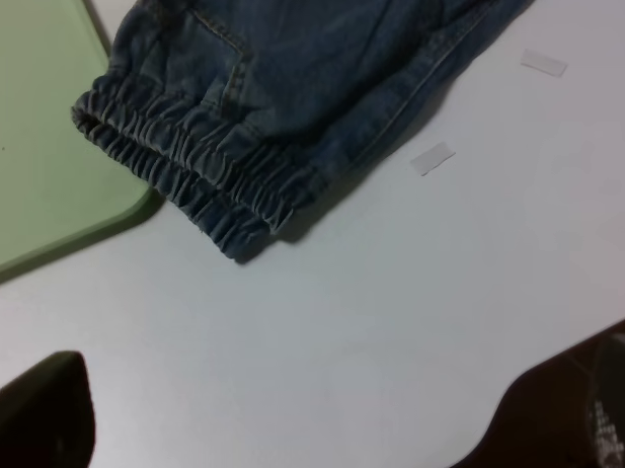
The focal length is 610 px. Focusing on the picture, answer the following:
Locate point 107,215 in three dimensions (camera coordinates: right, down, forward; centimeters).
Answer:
(-12.3, -1.1, 37.1)

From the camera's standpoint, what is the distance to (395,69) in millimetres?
387

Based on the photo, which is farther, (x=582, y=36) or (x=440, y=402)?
(x=582, y=36)

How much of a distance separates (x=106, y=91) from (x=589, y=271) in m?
0.29

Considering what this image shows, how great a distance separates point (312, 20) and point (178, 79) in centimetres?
8.8

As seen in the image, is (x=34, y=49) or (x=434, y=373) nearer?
(x=434, y=373)

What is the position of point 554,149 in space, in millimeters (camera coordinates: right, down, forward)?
(152, -53, 388)

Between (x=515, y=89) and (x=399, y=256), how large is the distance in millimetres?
142

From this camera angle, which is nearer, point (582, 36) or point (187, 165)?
point (187, 165)

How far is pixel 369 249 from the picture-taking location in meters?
0.36

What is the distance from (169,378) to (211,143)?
0.425 feet

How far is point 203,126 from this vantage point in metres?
0.34

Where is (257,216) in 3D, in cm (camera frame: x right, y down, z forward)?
(-3.1, -1.0, 34.3)

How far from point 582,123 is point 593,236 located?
0.08 meters

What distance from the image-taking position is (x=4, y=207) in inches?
14.75

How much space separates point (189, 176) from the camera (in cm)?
34.1

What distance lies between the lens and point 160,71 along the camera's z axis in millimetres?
362

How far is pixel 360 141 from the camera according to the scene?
368mm

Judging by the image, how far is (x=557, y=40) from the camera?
1.380 ft

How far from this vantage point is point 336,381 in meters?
0.33

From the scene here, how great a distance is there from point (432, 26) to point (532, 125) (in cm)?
9.0
